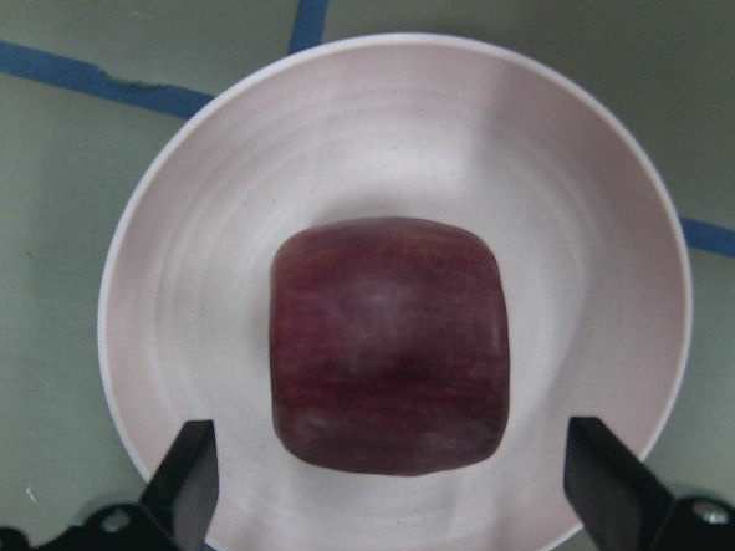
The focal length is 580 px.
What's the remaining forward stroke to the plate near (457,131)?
0.05 m
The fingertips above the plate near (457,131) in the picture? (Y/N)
N
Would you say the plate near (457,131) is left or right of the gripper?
right
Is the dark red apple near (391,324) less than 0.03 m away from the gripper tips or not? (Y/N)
N
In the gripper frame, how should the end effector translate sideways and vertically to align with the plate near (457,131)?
right by 0.02 m, up by 0.08 m
